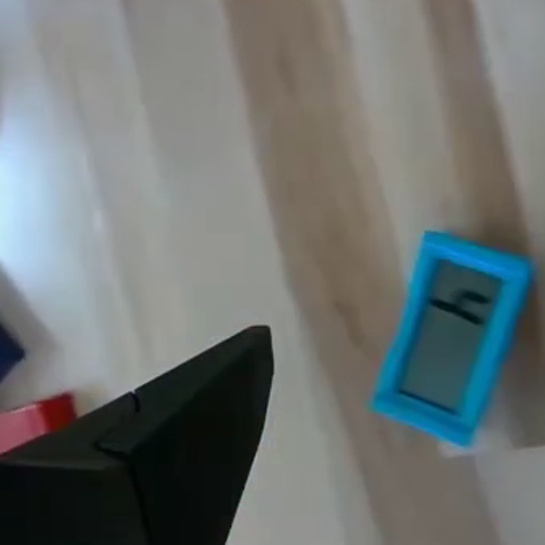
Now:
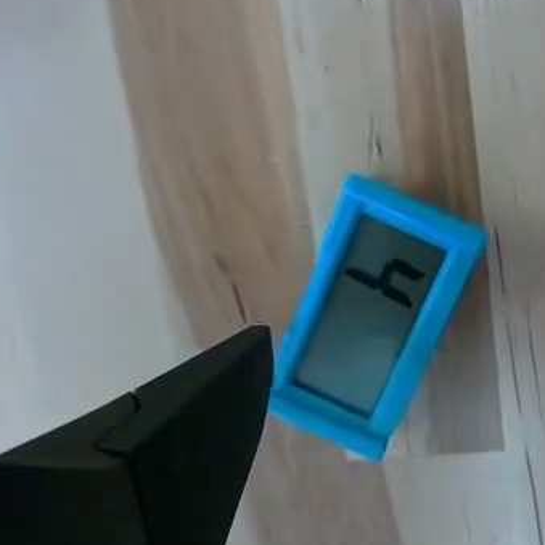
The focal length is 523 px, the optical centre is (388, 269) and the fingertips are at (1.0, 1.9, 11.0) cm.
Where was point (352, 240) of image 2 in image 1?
[433, 278]
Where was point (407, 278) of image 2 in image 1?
[476, 303]
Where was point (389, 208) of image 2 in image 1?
[457, 252]
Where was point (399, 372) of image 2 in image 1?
[476, 376]
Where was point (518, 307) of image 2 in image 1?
out of view
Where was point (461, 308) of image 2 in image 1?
[521, 324]
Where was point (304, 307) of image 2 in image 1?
[402, 332]
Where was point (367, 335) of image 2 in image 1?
[449, 349]
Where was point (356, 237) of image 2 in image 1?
[435, 276]
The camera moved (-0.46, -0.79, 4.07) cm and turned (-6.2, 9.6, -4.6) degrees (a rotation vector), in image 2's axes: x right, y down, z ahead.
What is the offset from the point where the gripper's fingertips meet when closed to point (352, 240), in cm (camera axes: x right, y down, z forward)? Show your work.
Same point in image 1: (433, 278)
Lens distortion: small
Without the rotation = (433, 278) rotated by (6.2, -9.6, 4.6) degrees = (347, 221)
Parallax in y = 221 - 240 = -19 px
Pixels from centre = 221 - 269 = -48 px
Depth = (focal length × move down - pixels from centre × move ahead) / parallax = (523 × (-0.79) - (-48) × 4.07) / (-19) = (-413.17 - (-195.36)) / (-19) = -217.81 / (-19) = 11.5 cm
Right of the camera = (x - centre x) × depth / focal length = (352 - 388) × 11.5 / 523 = -0.8 cm
Down from the camera = (y - centre y) × depth / focal length = (240 - 269) × 11.5 / 523 = -0.6 cm
Offset = (right, down, depth) - fingertips = (-0.8, -0.6, 11.5) - (1.0, 1.9, 11.0) = (-1.8, -2.5, 0.5) cm
Between the fingers? no
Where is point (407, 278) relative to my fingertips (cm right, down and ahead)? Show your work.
Same point in image 1: (476, 303)
Lens distortion: small
Without the rotation = (476, 303) rotated by (6.2, -9.6, 4.6) degrees = (387, 250)
Parallax in y = 250 - 278 = -28 px
Pixels from centre = 250 - 269 = -19 px
Depth = (focal length × move down - pixels from centre × move ahead) / parallax = (523 × (-0.79) - (-19) × 4.07) / (-28) = (-413.17 - (-77.33)) / (-28) = -335.84 / (-28) = 12.0 cm
Right of the camera = (x - centre x) × depth / focal length = (407 - 388) × 12.0 / 523 = 0.4 cm
Down from the camera = (y - centre y) × depth / focal length = (278 - 269) × 12.0 / 523 = 0.2 cm
Offset = (right, down, depth) - fingertips = (0.4, 0.2, 12.0) - (1.0, 1.9, 11.0) = (-0.6, -1.7, 1.0) cm
Between the fingers? no
